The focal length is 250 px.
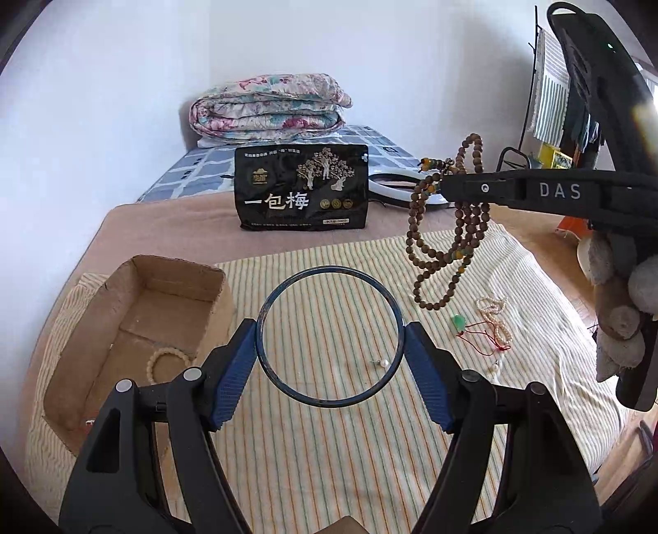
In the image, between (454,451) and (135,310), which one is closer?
(454,451)

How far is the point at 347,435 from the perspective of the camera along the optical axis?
0.641ft

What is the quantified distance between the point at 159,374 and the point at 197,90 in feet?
4.63

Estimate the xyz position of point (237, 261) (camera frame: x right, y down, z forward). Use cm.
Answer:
(-14.2, 0.3, 37.5)

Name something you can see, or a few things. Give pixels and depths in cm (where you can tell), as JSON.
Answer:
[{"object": "wooden bead necklace", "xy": [448, 246]}, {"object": "loose pearl earring", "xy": [383, 363], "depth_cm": 25.4}, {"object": "black snack bag", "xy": [302, 187], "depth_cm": 43.2}, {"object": "pale bead bracelet", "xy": [166, 363]}, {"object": "pearl strand", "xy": [493, 321]}, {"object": "cardboard box", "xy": [136, 328], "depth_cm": 25.0}]

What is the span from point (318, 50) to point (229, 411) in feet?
5.70

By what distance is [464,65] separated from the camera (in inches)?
50.00

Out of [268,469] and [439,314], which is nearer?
[268,469]

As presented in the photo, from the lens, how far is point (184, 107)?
35.01 inches

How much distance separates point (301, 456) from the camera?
0.580ft

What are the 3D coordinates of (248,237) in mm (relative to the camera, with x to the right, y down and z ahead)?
(-145, -38, 434)

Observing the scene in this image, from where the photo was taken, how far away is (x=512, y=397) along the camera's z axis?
59 millimetres

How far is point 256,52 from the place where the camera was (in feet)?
3.64

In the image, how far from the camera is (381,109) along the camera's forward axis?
58.62 inches

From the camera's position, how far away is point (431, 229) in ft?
1.58

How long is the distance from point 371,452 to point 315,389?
0.286ft

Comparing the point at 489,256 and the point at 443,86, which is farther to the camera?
the point at 443,86

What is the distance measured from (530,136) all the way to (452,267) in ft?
6.57
